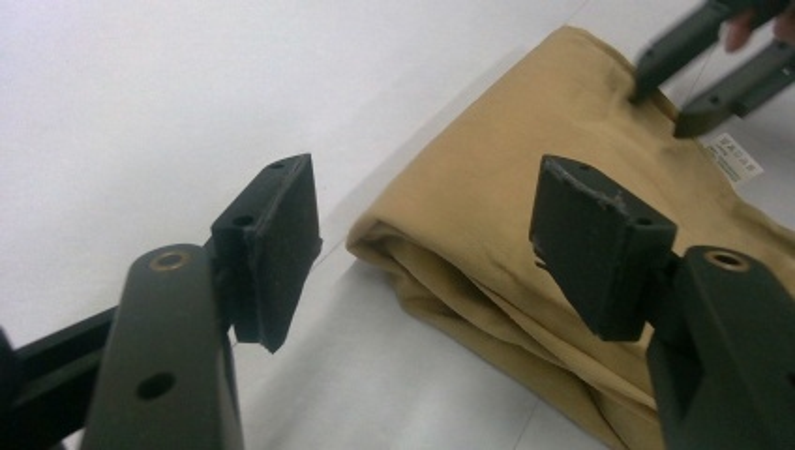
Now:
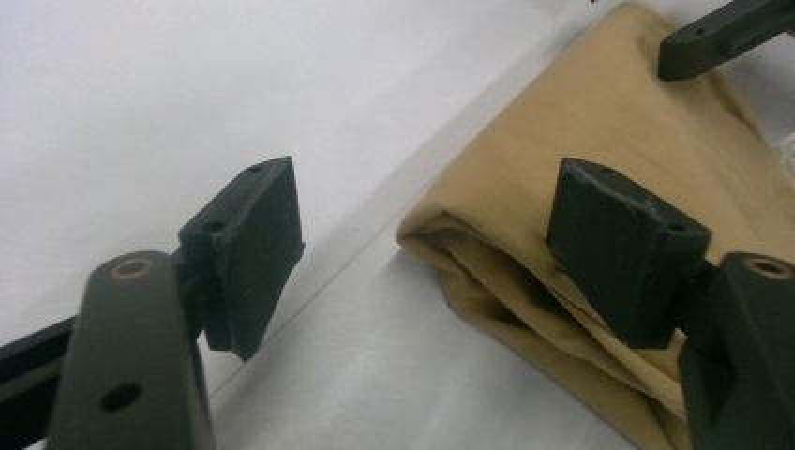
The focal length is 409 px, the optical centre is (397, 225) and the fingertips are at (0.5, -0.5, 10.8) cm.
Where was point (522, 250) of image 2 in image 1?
[451, 251]
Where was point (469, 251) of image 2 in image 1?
[407, 255]
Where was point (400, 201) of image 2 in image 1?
[354, 216]
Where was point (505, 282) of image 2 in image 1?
[440, 281]
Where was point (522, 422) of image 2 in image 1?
[470, 405]
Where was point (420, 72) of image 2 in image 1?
[378, 103]
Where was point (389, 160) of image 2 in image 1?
[347, 181]
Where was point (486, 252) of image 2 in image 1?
[421, 255]
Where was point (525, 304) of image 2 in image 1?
[462, 297]
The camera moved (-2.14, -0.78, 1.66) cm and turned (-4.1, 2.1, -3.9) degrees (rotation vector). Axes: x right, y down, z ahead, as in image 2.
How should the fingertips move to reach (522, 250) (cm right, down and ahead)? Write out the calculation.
Match in image 1: (451, 251)
Lens distortion: small
Without the rotation = (451, 251) rotated by (4.1, -2.1, 3.9) degrees = (435, 225)
Shift in x = 435 - 522 = -87 px
Pixels from centre = 435 - 397 = 38 px
Depth = (focal length * move right - pixels from centre * move ahead) / shift = (409 * (-2.14) - 38 * 1.66) / (-87) = (-875.26 - 63.08) / (-87) = -938.34 / (-87) = 10.8 cm
Right of the camera = (x - centre x) * depth / focal length = (522 - 397) * 10.8 / 409 = 3.3 cm
Down from the camera = (y - centre y) * depth / focal length = (250 - 225) * 10.8 / 409 = 0.7 cm
From the fingertips = (right, down, depth) - fingertips = (3.3, 0.7, 10.8) - (0.5, -0.5, 10.8) = (2.8, 1.2, 0.0) cm
Would the fingertips close on that exact spot? maybe
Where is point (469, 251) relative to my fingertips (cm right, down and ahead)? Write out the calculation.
Match in image 1: (407, 255)
Lens distortion: small
Without the rotation = (407, 255) rotated by (4.1, -2.1, 3.9) degrees = (391, 226)
Shift in x = 391 - 469 = -78 px
Pixels from centre = 391 - 397 = -6 px
Depth = (focal length * move right - pixels from centre * move ahead) / shift = (409 * (-2.14) - (-6) * 1.66) / (-78) = (-875.26 - (-9.96)) / (-78) = -865.3 / (-78) = 11.1 cm
Right of the camera = (x - centre x) * depth / focal length = (469 - 397) * 11.1 / 409 = 2.0 cm
Down from the camera = (y - centre y) * depth / focal length = (251 - 225) * 11.1 / 409 = 0.7 cm
From the fingertips = (right, down, depth) - fingertips = (2.0, 0.7, 11.1) - (0.5, -0.5, 10.8) = (1.5, 1.2, 0.3) cm
Would the fingertips close on that exact spot? maybe
